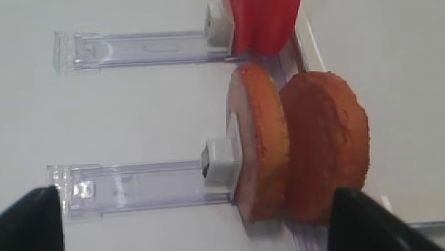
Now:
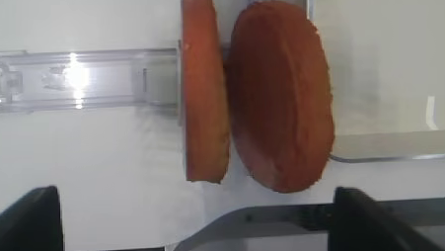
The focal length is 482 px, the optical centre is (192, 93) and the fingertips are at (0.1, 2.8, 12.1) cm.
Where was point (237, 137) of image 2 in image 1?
[287, 198]
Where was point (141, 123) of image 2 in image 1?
[200, 214]
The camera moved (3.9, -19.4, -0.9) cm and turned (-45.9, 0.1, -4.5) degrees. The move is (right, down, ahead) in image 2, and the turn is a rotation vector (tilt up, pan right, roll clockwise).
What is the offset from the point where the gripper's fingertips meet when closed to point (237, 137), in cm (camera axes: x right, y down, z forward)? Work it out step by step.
In image 1: (287, 198)
Lens distortion: small
Corrected for the turn = (287, 198) rotated by (45.9, -0.1, 4.5) degrees = (310, -217)
Parallax in y = -217 - 137 = -354 px
Pixels from centre = -217 - 93 = -310 px
Depth = (focal length * move down - pixels from centre * move ahead) / parallax = (482 * (-19.4) - (-310) * (-0.9)) / (-354) = (-9350.8 - 279) / (-354) = -9629.8 / (-354) = 27.2 cm
Right of the camera = (x - centre x) * depth / focal length = (237 - 192) * 27.2 / 482 = 2.5 cm
Down from the camera = (y - centre y) * depth / focal length = (137 - 93) * 27.2 / 482 = 2.5 cm
Offset = (right, down, depth) - fingertips = (2.5, 2.5, 27.2) - (0.1, 2.8, 12.1) = (2.4, -0.3, 15.1) cm
Between the fingers? no
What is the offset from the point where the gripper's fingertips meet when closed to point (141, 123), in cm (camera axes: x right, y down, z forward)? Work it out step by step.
In image 1: (200, 214)
Lens distortion: small
Corrected for the turn = (200, 214) rotated by (45.9, -0.1, 4.5) degrees = (207, -205)
Parallax in y = -205 - 123 = -328 px
Pixels from centre = -205 - 93 = -298 px
Depth = (focal length * move down - pixels from centre * move ahead) / parallax = (482 * (-19.4) - (-298) * (-0.9)) / (-328) = (-9350.8 - 268.2) / (-328) = -9619 / (-328) = 29.3 cm
Right of the camera = (x - centre x) * depth / focal length = (141 - 192) * 29.3 / 482 = -3.1 cm
Down from the camera = (y - centre y) * depth / focal length = (123 - 93) * 29.3 / 482 = 1.8 cm
Offset = (right, down, depth) - fingertips = (-3.1, 1.8, 29.3) - (0.1, 2.8, 12.1) = (-3.2, -1.0, 17.2) cm
Between the fingers? no
